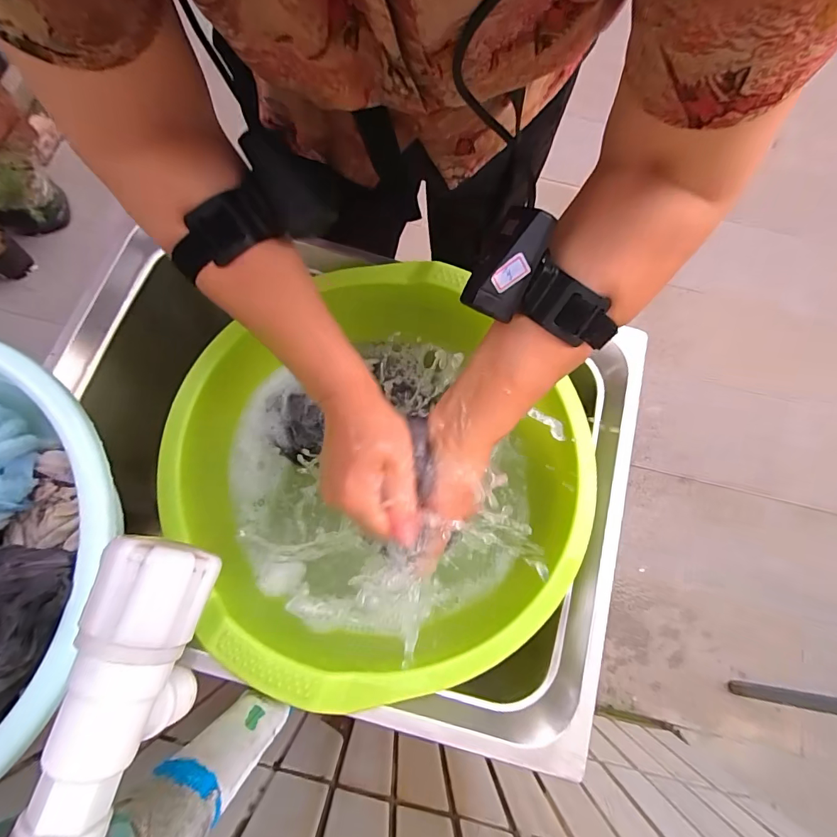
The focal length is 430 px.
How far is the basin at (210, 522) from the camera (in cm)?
44.3
